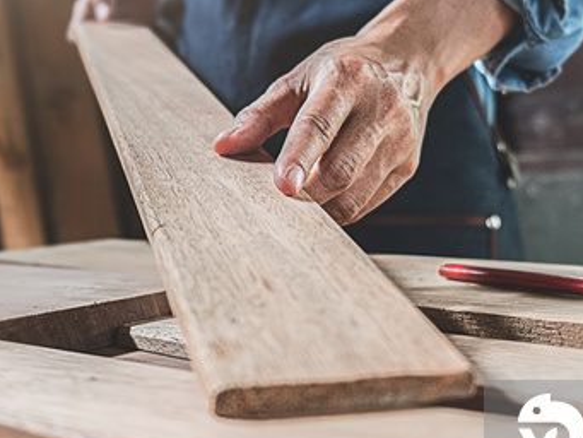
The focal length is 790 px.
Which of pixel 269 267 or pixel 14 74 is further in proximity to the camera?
pixel 14 74

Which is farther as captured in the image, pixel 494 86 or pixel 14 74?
pixel 14 74

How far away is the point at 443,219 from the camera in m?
1.32

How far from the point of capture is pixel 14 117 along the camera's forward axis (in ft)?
9.58

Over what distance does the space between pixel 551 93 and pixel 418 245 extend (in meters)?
2.41

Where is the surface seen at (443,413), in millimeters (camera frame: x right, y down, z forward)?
(73, 94, 399)

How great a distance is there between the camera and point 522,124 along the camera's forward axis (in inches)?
141

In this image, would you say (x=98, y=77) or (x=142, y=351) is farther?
(x=98, y=77)

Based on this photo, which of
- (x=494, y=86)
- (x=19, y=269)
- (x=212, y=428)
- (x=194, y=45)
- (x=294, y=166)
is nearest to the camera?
(x=212, y=428)

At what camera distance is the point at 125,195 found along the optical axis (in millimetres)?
3057

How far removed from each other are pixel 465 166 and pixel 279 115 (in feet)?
1.89

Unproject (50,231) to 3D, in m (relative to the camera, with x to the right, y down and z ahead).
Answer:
(-0.95, 0.05, 3.03)

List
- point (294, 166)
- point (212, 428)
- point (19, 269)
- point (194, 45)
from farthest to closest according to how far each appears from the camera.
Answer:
point (194, 45) > point (19, 269) > point (294, 166) > point (212, 428)

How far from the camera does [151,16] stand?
5.61ft

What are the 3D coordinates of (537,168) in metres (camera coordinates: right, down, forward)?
(1.05, -0.22, 3.50)

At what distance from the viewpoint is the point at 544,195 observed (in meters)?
3.47

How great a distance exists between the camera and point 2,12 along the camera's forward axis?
2948mm

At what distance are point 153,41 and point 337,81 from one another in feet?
2.32

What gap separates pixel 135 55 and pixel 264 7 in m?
0.26

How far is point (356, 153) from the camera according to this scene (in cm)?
82

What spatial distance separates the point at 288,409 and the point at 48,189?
9.28ft

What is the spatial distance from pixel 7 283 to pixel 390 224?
2.30 feet

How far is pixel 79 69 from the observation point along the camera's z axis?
305cm
